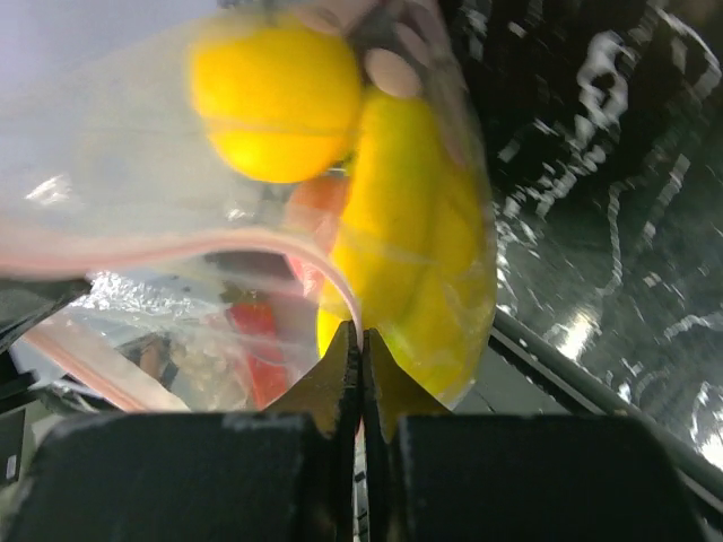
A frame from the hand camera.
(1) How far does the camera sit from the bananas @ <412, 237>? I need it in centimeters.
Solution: 17.9
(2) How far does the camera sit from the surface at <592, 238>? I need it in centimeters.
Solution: 26.7
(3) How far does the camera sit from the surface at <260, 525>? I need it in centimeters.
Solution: 3.0
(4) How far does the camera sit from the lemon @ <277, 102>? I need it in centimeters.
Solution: 19.3
